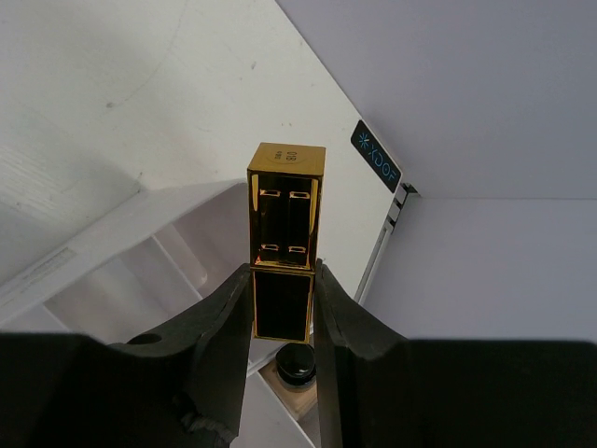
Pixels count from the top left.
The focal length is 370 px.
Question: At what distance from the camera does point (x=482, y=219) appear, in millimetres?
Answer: Approx. 468 millimetres.

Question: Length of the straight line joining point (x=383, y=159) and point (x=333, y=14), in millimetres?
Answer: Approx. 189 millimetres.

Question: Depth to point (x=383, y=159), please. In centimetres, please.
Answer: Approx. 46.6 centimetres.

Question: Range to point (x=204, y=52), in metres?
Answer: Approx. 0.293 metres.

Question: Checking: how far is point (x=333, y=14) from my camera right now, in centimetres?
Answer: Approx. 32.8 centimetres.

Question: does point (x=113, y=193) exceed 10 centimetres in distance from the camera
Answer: Yep.

